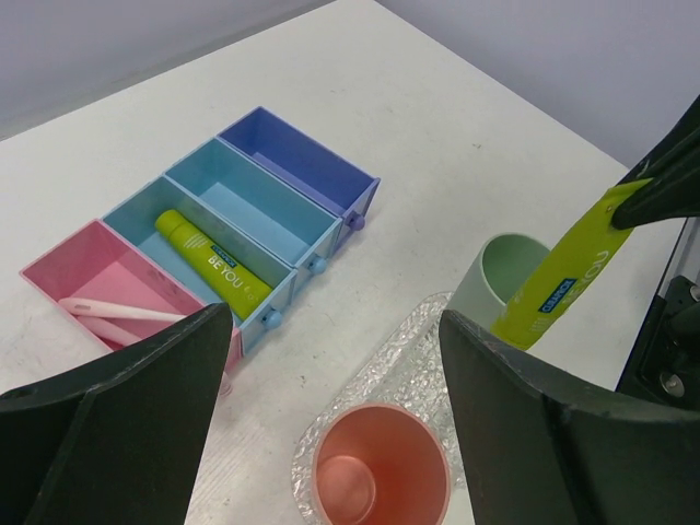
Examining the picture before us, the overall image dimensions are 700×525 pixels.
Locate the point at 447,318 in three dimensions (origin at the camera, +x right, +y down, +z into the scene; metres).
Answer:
(0.032, 0.016, 0.137)

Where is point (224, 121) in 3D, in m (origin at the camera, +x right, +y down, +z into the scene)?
(-0.162, -0.191, 0.563)

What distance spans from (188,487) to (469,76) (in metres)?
0.78

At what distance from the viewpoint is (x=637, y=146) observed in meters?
0.71

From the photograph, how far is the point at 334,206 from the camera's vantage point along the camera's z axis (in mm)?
525

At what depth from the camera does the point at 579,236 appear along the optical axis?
21.1cm

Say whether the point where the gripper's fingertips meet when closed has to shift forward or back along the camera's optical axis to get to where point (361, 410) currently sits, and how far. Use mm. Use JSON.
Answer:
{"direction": "forward", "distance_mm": 133}

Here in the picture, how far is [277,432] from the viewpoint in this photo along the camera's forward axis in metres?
0.39

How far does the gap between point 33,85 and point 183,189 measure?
271 mm

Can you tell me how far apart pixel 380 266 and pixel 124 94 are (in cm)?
39.8

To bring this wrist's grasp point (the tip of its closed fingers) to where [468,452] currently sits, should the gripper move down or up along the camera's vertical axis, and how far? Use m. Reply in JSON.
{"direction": "down", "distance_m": 0.031}

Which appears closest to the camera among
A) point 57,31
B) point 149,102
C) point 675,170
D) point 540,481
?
point 540,481

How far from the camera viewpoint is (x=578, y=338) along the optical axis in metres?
0.51

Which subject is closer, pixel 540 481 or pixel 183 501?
pixel 540 481

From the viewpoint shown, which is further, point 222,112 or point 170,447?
point 222,112

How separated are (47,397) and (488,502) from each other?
91 mm

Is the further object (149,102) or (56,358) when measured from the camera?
(149,102)

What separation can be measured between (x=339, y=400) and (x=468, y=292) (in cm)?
15.8

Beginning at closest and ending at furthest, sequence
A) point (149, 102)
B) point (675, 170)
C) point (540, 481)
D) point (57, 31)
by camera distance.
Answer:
point (540, 481) < point (675, 170) < point (57, 31) < point (149, 102)

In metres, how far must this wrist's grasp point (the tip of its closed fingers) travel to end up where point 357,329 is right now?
0.31

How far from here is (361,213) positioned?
49.2 centimetres

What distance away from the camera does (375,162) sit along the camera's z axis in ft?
1.92

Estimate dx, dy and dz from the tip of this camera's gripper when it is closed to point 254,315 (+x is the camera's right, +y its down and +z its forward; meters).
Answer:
(-0.072, 0.023, 0.207)

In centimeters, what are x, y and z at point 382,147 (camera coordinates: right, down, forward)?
(4.8, -16.9, 60.2)

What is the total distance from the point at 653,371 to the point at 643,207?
405 mm

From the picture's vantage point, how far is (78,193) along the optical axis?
0.47 meters

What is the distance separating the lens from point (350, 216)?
44.9 centimetres
